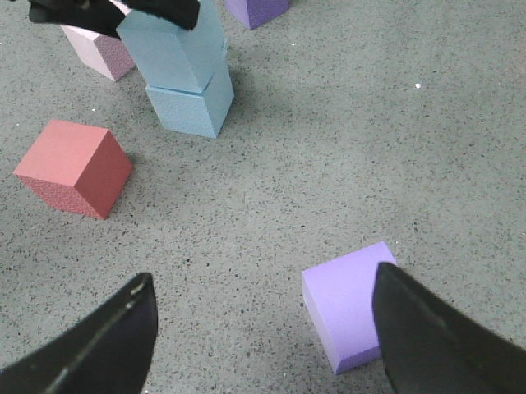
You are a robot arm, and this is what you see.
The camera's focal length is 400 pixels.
To crop this photo so the pink cube at x=76, y=166 stays in but the purple cube at x=339, y=286 is cut off, which side should I trim from, right or left? Answer: right
In a swap of the purple cube at x=339, y=286 and the pink cube at x=76, y=166, is the pink cube at x=76, y=166's trip across the image toward the right or left? Answer: right
If a horizontal line sweeps up the photo from its bottom edge, which would it touch first, the pebbled blue block at x=176, y=57 or the pink cube at x=76, y=166? Answer: the pink cube
